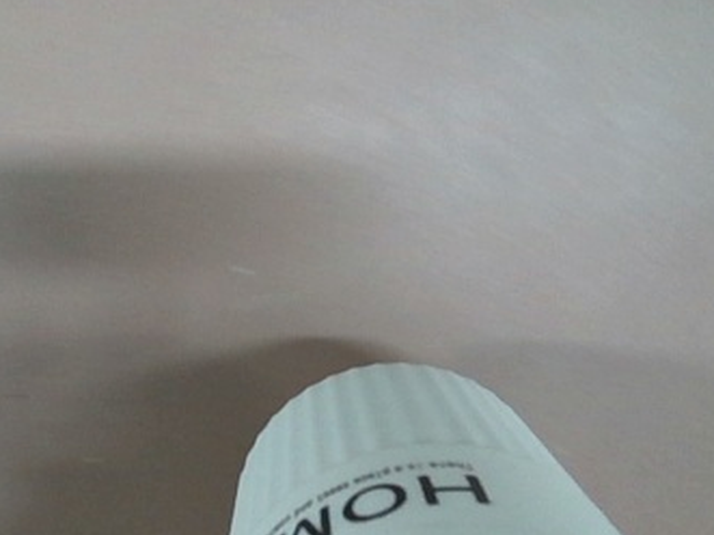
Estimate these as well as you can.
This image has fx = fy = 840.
(1) How far away does the spot at (14, 104) sit from the point where this was shot? A rough figure will do. Tell me briefly.
Solution: The distance between the lens and the spot at (14, 104) is 23 centimetres.
(2) Is the spot at (460, 59) out past 10 centimetres from the camera? True or false?
Solution: True
(3) The spot at (14, 104) is how far from the spot at (186, 169)? A rough figure will do. Tell me briefly.
Solution: Between the spot at (186, 169) and the spot at (14, 104), the distance is 5 centimetres.
(4) Quick one: the spot at (482, 451) nearer the lens than the spot at (557, 165)? True or false?
Solution: True
